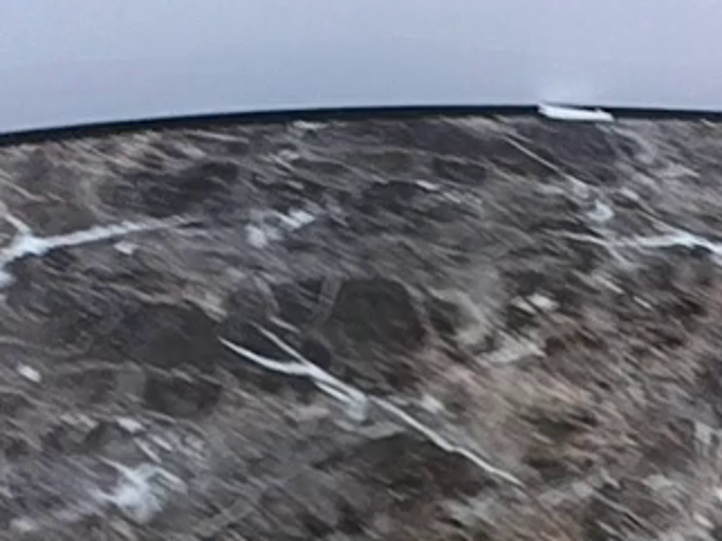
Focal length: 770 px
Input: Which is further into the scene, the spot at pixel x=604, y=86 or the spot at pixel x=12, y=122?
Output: The spot at pixel x=604, y=86
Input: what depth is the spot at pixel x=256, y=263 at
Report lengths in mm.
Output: 440 mm
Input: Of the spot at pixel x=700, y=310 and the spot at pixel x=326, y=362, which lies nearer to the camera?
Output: The spot at pixel x=326, y=362
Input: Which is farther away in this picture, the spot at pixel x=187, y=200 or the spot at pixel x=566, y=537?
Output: The spot at pixel x=187, y=200
